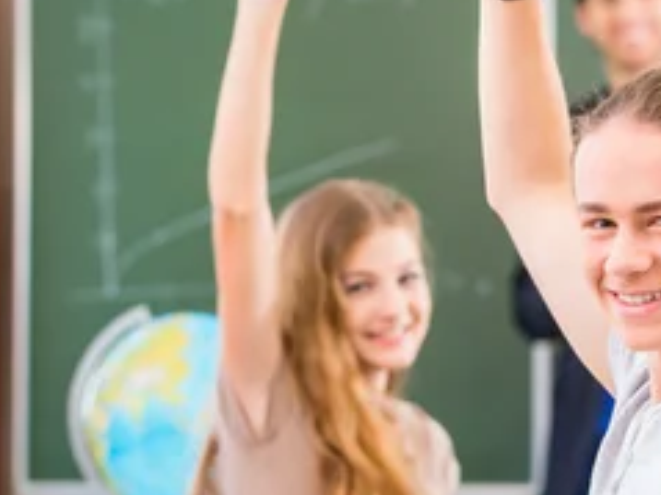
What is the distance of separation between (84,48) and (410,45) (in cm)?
82

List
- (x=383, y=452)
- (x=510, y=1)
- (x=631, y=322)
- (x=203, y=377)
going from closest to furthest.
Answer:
(x=631, y=322) → (x=510, y=1) → (x=383, y=452) → (x=203, y=377)

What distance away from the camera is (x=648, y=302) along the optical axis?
211 centimetres

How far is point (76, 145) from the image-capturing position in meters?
6.32

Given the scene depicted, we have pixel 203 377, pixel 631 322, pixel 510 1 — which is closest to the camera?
pixel 631 322

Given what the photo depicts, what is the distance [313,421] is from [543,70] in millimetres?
1489

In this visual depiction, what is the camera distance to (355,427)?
3.91 m

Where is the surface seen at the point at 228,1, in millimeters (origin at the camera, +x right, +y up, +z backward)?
(-251, 604, -6287)

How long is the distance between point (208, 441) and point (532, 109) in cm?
171

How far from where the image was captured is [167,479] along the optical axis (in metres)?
5.63

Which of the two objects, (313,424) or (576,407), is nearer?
(313,424)

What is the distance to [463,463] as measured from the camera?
6.08m

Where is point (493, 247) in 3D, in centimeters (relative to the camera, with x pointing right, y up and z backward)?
(39, 0, -607)

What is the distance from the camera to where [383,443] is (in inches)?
154

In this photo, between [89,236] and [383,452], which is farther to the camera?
[89,236]

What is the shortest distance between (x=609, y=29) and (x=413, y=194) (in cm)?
64

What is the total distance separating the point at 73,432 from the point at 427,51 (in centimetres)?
125

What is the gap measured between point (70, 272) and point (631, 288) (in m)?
4.27

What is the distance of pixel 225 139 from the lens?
3767 mm

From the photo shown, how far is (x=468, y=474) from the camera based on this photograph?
6072 mm

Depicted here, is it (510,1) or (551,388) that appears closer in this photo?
(510,1)

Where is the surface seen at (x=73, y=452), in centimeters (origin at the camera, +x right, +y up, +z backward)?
(-63, -50, -626)

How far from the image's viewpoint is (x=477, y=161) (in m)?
6.11
